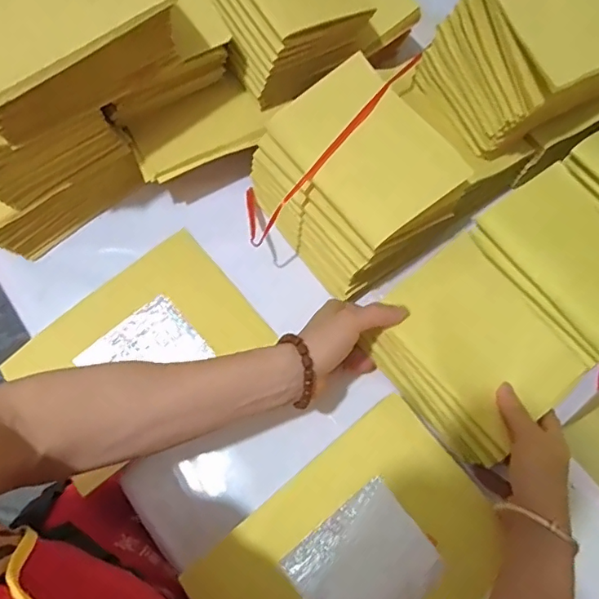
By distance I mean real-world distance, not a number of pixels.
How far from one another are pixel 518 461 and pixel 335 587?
174 millimetres

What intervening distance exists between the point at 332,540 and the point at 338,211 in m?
0.277

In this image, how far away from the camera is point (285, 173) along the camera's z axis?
0.526 meters

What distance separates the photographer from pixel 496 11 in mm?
415

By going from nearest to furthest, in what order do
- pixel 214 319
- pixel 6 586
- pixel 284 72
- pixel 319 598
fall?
1. pixel 6 586
2. pixel 319 598
3. pixel 284 72
4. pixel 214 319

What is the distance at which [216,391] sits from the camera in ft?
1.179

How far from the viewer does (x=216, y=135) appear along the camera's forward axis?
1.724 ft

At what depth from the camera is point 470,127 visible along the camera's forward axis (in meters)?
0.496

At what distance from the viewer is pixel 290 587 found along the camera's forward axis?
39.6cm

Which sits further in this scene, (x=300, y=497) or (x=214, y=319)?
(x=214, y=319)

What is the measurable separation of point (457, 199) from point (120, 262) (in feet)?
1.173

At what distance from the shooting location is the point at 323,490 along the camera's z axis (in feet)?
1.370

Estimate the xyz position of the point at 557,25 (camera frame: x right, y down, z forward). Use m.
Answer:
(0.224, -0.237, 0.448)

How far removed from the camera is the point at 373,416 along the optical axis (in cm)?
43.6

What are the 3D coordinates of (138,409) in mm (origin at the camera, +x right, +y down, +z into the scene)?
(-104, 71, 334)

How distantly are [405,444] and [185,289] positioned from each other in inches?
10.95

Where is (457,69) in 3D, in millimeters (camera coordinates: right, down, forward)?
(147, -214, 480)

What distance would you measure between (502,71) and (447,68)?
68mm

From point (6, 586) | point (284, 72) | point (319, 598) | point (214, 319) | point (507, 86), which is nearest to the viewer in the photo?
point (6, 586)

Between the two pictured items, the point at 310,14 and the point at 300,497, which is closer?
the point at 300,497

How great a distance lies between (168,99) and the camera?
20.24 inches

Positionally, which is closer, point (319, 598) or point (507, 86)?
point (319, 598)

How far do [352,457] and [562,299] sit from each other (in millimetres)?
233
